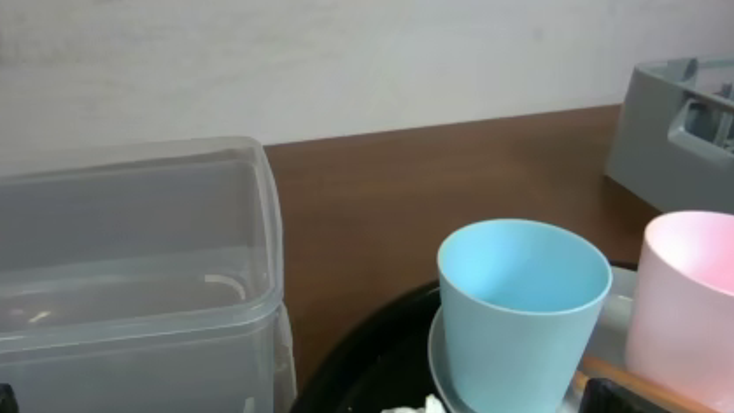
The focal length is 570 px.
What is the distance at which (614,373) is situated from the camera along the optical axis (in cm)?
32.6

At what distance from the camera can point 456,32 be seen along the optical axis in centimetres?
63.4

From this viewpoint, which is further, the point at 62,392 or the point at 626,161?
the point at 626,161

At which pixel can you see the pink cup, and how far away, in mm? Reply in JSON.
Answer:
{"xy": [733, 307], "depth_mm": 262}

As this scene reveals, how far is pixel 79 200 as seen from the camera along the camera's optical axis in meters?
0.374

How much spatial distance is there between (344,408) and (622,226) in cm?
29.9

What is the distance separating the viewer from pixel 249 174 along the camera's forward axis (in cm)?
39.1

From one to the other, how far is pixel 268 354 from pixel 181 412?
5.7 centimetres

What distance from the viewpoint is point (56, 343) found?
9.00 inches

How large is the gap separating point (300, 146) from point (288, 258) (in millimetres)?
214

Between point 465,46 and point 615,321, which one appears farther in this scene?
point 465,46

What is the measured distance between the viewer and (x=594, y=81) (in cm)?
72.1

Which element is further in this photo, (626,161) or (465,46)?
(465,46)

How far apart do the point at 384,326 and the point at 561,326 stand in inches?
4.67

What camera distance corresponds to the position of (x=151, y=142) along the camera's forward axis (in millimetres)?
581

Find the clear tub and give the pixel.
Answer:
(23, 307)

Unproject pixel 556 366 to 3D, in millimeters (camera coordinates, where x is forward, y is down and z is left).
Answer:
(273, 74, -87)

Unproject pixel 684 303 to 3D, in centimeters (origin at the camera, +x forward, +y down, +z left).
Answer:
(27.7, 4.5, -14.5)

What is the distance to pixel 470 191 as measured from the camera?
53.7 cm
